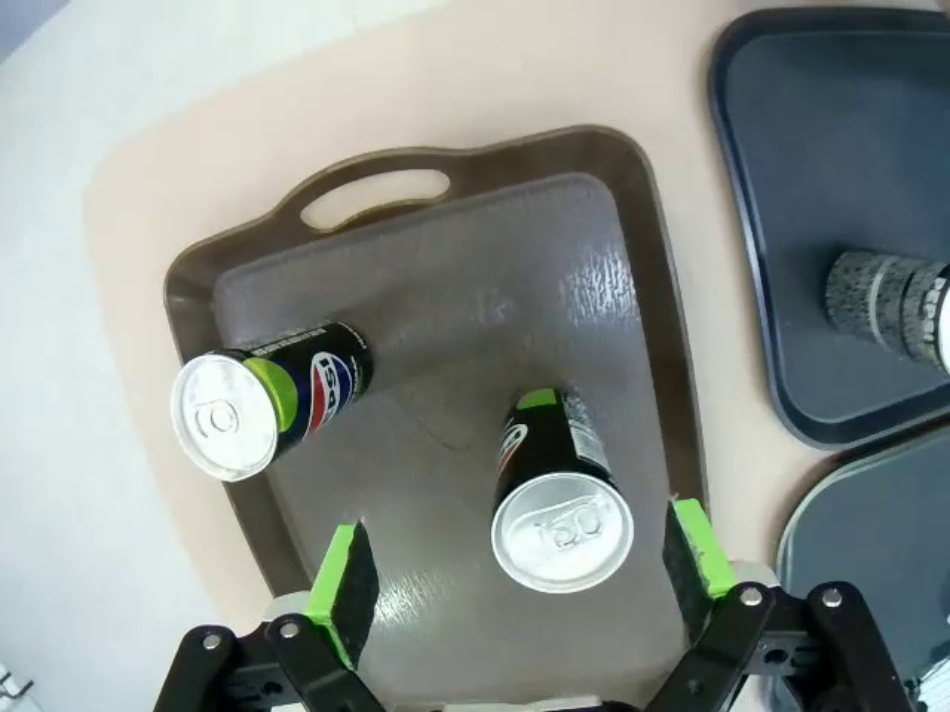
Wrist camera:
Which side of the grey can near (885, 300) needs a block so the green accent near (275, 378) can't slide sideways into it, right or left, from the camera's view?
left
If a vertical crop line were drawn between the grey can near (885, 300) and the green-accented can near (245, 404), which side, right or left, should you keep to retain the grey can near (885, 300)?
right
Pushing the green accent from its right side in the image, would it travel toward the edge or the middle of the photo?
the edge
